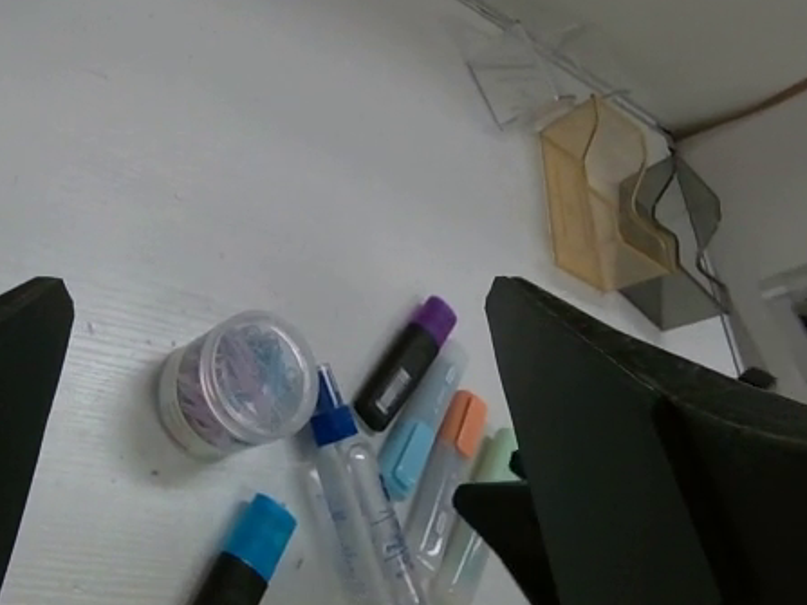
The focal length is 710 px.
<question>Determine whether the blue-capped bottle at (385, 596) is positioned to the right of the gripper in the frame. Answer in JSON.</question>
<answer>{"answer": true}</answer>
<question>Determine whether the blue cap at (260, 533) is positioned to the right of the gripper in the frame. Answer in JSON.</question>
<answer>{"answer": false}</answer>
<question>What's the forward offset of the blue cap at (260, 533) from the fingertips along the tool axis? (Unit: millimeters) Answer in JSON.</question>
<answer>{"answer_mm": 8}</answer>
